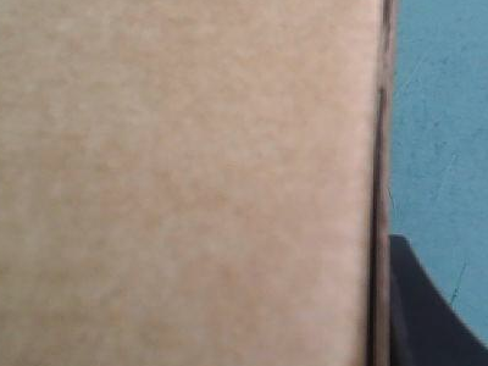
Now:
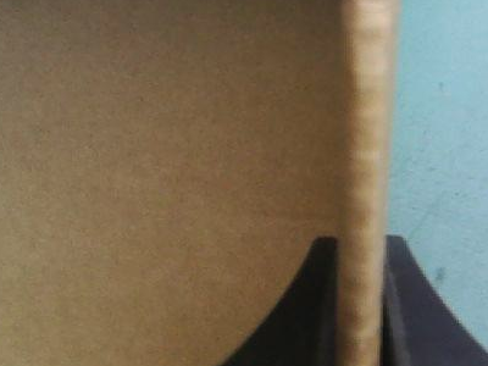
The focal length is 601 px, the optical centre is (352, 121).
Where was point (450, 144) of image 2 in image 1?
out of view
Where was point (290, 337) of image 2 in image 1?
on the gripper
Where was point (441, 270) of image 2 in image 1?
out of view
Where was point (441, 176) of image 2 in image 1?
out of view
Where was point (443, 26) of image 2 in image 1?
out of view
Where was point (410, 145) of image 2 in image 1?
out of view
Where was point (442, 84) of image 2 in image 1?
out of view
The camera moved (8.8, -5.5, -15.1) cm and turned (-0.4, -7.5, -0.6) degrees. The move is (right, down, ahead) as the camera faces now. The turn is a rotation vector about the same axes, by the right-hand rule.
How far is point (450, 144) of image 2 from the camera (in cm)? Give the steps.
In image 1: out of view, so can't triangulate
Depth ≈ 45.6 cm
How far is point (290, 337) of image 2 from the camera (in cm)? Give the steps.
In image 1: it moves with the camera, so can't triangulate
Depth ≈ 8.2 cm
